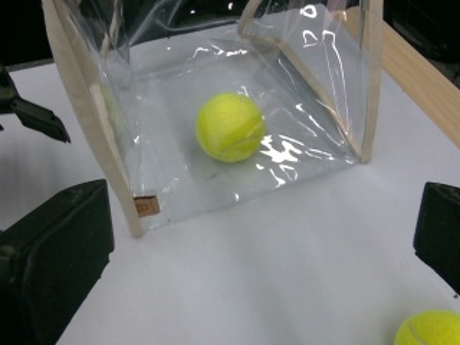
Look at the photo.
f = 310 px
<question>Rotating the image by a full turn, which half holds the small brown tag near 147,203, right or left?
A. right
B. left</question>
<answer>B</answer>
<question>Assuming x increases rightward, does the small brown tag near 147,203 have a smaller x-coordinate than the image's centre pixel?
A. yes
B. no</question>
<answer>A</answer>
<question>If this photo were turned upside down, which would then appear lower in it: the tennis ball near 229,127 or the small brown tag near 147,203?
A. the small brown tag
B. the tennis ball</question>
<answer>B</answer>
